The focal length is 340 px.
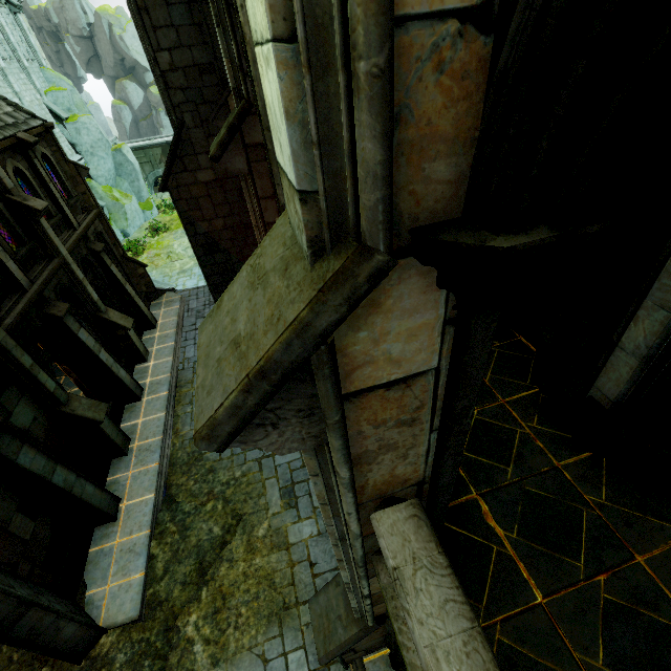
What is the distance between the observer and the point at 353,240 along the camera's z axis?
118cm

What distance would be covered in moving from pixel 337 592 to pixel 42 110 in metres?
30.8

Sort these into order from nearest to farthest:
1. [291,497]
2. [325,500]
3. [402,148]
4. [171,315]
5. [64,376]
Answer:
[402,148] < [325,500] < [291,497] < [64,376] < [171,315]

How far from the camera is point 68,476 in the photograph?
917 cm

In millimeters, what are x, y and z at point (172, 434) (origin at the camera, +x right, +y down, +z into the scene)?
(-6241, 3793, 12844)

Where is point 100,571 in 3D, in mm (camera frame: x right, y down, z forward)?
(-6506, 6535, 9273)

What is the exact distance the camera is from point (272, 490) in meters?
10.8

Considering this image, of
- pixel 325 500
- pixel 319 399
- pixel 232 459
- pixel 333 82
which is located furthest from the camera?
pixel 232 459

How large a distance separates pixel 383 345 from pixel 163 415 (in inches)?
550

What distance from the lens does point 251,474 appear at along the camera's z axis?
1128 centimetres

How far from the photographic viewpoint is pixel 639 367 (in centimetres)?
307

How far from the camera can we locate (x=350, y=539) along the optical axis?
2785 mm

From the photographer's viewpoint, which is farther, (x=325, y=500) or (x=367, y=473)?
(x=325, y=500)

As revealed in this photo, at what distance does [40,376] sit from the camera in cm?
951

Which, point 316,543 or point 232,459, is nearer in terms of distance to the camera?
point 316,543

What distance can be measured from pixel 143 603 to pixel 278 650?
3.76 m

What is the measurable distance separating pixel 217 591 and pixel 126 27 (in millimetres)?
74987

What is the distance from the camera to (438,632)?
183 cm

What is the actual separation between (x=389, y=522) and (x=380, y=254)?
1.93m

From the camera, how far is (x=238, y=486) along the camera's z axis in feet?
36.1

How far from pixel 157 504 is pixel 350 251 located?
1247cm

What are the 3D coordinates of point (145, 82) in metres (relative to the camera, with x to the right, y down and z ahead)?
(-31.46, -41.86, 55.47)

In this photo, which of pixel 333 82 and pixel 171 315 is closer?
pixel 333 82
